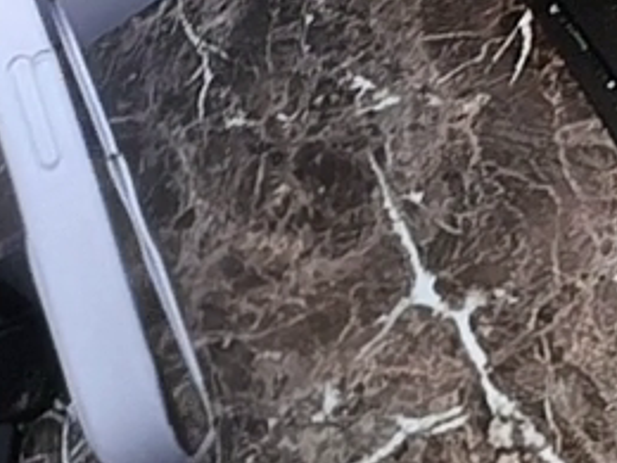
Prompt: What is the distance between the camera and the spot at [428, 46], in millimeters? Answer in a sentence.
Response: Measured from the camera, the spot at [428, 46] is 478 millimeters away.

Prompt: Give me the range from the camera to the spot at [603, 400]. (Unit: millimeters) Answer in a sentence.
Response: The camera is separated from the spot at [603, 400] by 304 millimeters.

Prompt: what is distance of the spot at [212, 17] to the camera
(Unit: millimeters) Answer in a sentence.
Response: The spot at [212, 17] appears at a camera distance of 626 millimeters.

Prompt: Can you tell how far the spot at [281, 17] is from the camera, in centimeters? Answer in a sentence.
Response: From the viewpoint of this photo, the spot at [281, 17] is 57.6 centimeters away.

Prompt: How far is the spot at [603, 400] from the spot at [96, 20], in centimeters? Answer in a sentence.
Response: The distance separating the spot at [603, 400] and the spot at [96, 20] is roughly 65.2 centimeters.

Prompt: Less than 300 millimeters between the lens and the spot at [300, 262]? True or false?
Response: false

